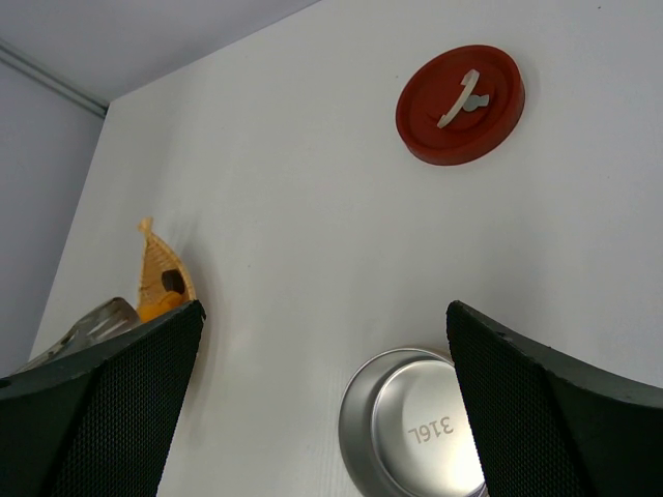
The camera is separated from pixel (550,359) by 0.092 meters.
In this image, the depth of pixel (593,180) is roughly 0.301 meters.
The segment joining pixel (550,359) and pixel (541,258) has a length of 0.238 meters.
